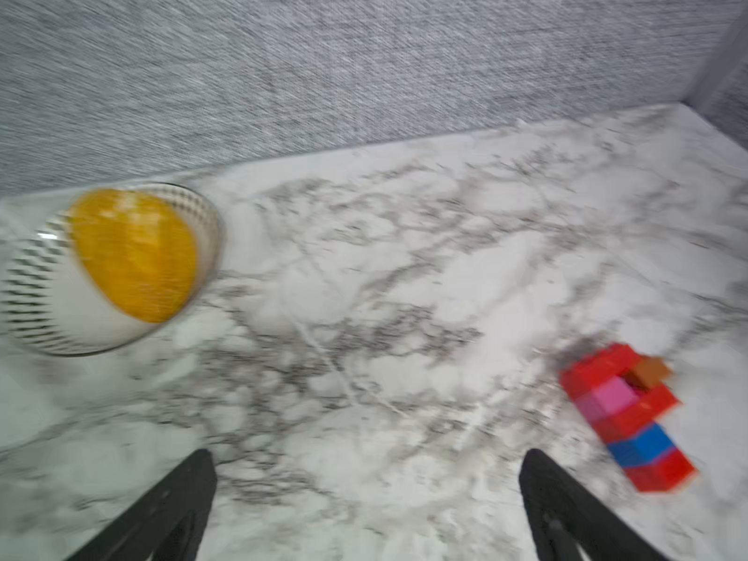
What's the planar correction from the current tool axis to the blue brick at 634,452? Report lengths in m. right by 0.208 metres, down by 0.126 metres
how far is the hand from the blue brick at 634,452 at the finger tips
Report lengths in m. 0.262 metres
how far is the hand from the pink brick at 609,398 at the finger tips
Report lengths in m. 0.257 metres
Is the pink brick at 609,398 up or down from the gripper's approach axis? down
